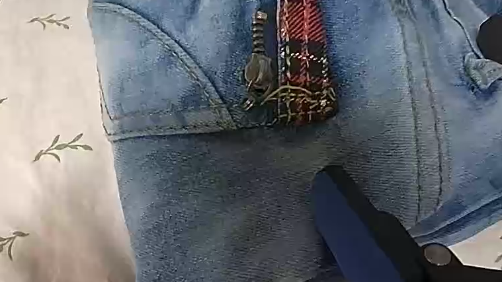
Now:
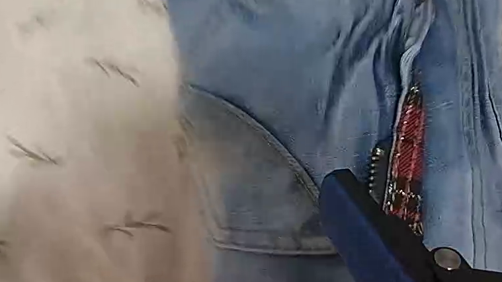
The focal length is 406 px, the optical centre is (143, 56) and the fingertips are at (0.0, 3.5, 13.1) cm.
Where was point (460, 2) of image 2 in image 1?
out of view
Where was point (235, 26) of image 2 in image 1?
out of view
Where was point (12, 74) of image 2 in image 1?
out of view
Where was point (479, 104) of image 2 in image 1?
out of view
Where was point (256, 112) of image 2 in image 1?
[130, 2]
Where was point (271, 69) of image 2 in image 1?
out of view
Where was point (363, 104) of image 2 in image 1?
out of view
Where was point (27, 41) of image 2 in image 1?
out of view
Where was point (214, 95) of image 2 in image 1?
[100, 2]
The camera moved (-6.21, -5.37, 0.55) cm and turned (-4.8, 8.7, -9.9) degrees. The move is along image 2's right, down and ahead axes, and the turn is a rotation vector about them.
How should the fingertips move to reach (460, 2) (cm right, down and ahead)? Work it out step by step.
Match in image 1: out of view, so can't triangulate
Depth by eye ≈ 15.4 cm
Right of the camera ≈ 15.6 cm
Down from the camera ≈ -2.6 cm
From the fingertips = (right, down, depth) - fingertips = (15.6, -2.6, 15.4) - (0.0, 3.5, 13.1) = (15.6, -6.1, 2.3) cm
Between the fingers? no
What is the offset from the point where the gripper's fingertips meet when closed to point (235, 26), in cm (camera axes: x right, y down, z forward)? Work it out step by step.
Match in image 1: out of view, so can't triangulate
Depth by eye ≈ 15.6 cm
Right of the camera = (x - centre x) · depth / focal length = (235 - 143) · 15.6 / 406 = 3.5 cm
Down from the camera = (y - centre y) · depth / focal length = (26 - 56) · 15.6 / 406 = -1.2 cm
From the fingertips = (right, down, depth) - fingertips = (3.5, -1.2, 15.6) - (0.0, 3.5, 13.1) = (3.5, -4.7, 2.5) cm
Between the fingers? no
